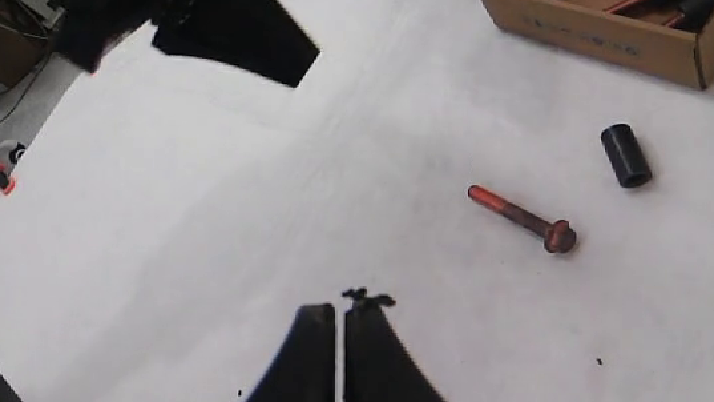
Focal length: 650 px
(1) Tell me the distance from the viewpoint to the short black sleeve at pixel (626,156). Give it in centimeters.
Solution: The depth of the short black sleeve at pixel (626,156) is 37.9 cm.
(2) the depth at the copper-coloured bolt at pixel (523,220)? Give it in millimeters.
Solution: Seen from the camera, the copper-coloured bolt at pixel (523,220) lies at a depth of 395 mm.
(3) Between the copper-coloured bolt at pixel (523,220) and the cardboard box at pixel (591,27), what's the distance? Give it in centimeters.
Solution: Straight-line distance, the copper-coloured bolt at pixel (523,220) to the cardboard box at pixel (591,27): 12.6 cm.
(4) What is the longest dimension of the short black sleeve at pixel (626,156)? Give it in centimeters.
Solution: Lengthwise, the short black sleeve at pixel (626,156) comes in at around 3.9 cm.
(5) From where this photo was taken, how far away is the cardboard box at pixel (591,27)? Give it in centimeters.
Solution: In this image, the depth of the cardboard box at pixel (591,27) is roughly 40.4 cm.
